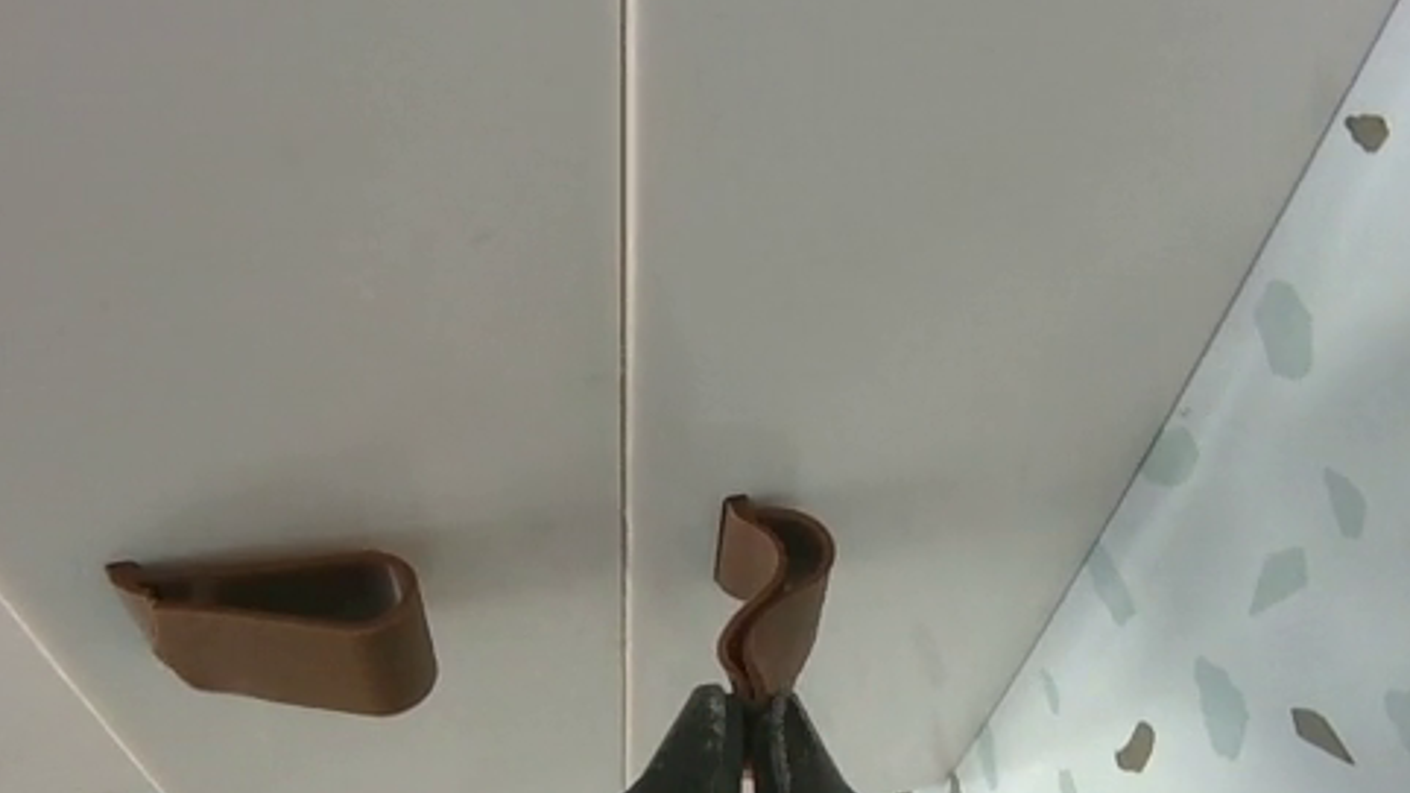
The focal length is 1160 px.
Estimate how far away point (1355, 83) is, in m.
0.119
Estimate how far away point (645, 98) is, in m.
0.101
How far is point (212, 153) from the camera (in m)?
0.096
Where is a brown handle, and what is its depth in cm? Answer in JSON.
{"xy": [311, 630], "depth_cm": 13.4}
